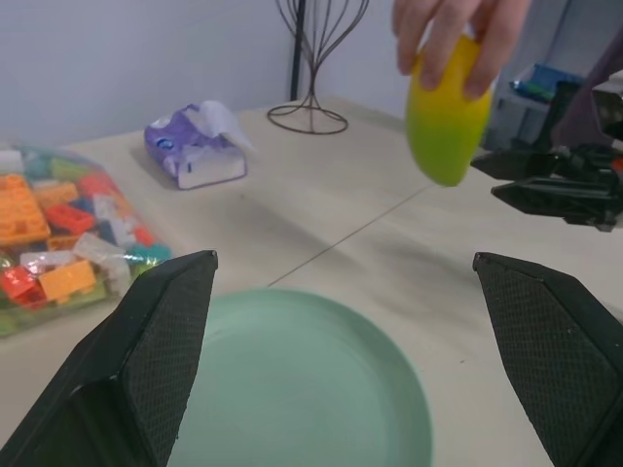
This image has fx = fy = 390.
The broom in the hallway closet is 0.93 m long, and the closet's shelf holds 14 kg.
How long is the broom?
0.93 m
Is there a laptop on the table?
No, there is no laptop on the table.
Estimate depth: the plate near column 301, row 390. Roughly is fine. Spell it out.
Twenty-six centimetres
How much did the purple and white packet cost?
Can't tell from the photo.
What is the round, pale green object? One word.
Plate
